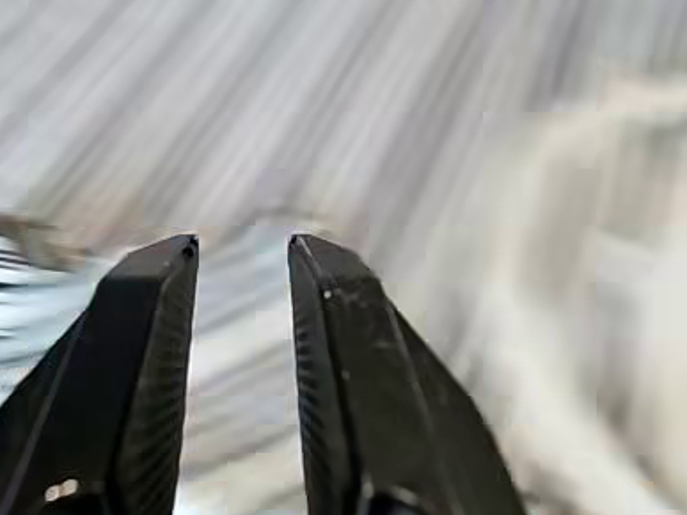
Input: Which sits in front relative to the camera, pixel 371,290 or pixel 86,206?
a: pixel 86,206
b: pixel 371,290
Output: b
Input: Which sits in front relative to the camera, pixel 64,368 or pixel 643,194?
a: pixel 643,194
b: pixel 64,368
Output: b
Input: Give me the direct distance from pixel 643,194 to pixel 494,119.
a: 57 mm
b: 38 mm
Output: a
